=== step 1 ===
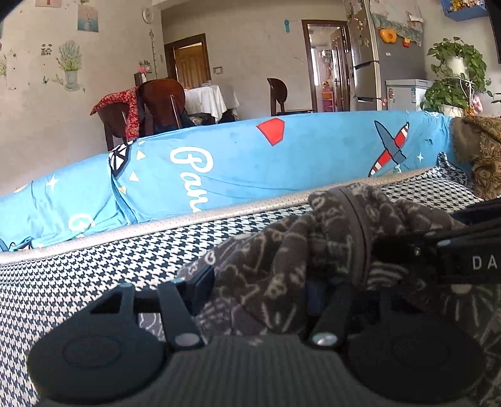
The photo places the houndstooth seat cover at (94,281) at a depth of 31.0 centimeters.
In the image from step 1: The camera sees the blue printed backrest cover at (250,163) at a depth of 45.5 centimeters.
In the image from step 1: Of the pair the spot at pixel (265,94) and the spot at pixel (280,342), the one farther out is the spot at pixel (265,94).
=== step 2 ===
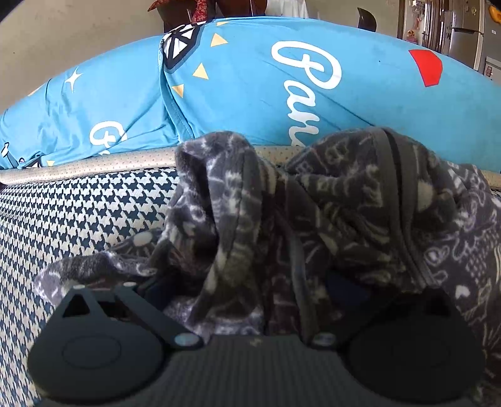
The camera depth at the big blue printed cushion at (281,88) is 24.0 centimeters.
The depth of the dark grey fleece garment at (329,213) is 10.9 centimeters.
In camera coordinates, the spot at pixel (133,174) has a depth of 27.3 centimeters.
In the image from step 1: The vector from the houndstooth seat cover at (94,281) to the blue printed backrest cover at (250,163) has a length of 36.7 centimeters.
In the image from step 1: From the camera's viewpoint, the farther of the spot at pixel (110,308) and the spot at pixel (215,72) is the spot at pixel (215,72).
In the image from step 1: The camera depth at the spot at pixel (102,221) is 42.7 centimeters.
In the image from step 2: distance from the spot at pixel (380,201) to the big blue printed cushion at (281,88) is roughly 20.5 centimeters
